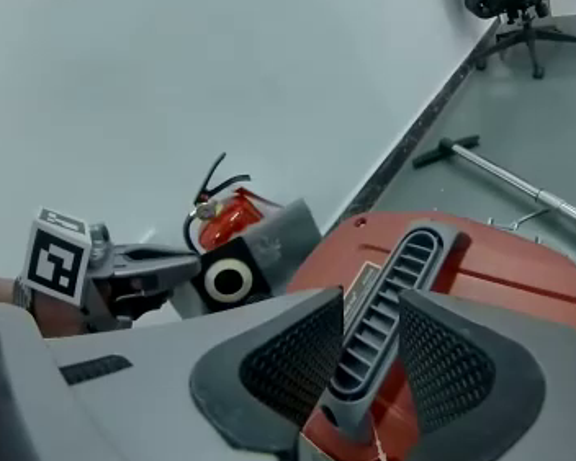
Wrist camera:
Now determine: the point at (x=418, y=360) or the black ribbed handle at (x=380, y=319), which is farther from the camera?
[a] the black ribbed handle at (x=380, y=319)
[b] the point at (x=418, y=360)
a
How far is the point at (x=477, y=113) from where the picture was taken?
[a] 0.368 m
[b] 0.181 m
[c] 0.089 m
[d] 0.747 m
d
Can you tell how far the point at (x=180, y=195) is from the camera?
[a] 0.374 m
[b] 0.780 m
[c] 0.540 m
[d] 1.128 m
c
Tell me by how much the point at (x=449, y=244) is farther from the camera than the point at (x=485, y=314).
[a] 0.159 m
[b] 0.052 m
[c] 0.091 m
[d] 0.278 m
b
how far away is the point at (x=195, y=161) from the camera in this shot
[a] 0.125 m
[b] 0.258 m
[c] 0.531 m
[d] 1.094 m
c
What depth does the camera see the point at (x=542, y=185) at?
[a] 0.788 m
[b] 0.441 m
b
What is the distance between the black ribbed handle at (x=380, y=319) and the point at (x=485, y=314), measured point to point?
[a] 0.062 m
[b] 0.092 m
a
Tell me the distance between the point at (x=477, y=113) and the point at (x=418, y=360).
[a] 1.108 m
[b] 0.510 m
a
